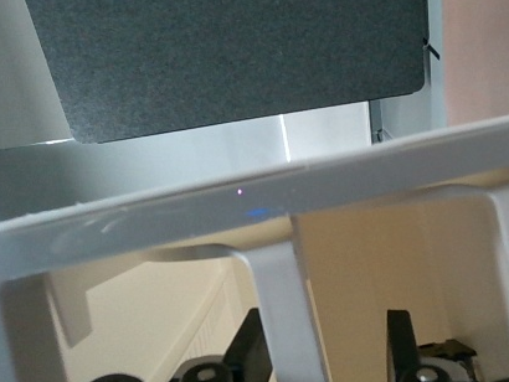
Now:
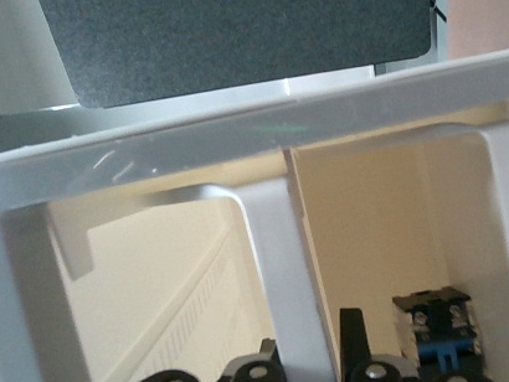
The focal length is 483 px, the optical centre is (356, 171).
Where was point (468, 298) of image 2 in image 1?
[474, 352]
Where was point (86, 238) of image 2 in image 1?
[85, 300]
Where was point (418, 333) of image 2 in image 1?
out of view
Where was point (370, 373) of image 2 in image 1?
on the gripper
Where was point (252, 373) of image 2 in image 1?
on the gripper
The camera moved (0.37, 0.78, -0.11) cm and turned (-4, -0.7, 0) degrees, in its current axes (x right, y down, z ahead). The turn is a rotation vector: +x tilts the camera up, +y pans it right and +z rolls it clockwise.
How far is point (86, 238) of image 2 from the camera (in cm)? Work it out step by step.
In image 1: (85, 300)
Lens distortion: small
With the camera's turn undone = (85, 300) rotated by (4, 0.7, 0) degrees = (97, 264)
Disparity in y = 264 - 238 = 26 px
Pixels from centre = 264 - 171 = 93 px
Depth = (focal length × move down - pixels from centre × move ahead) / disparity = (483 × 0.78 - 93 × (-0.11)) / 26 = (376.74 - (-10.23)) / 26 = 386.97 / 26 = 14.9 cm
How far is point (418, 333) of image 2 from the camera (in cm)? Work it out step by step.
In image 1: out of view, so can't triangulate
Depth ≈ 20.9 cm
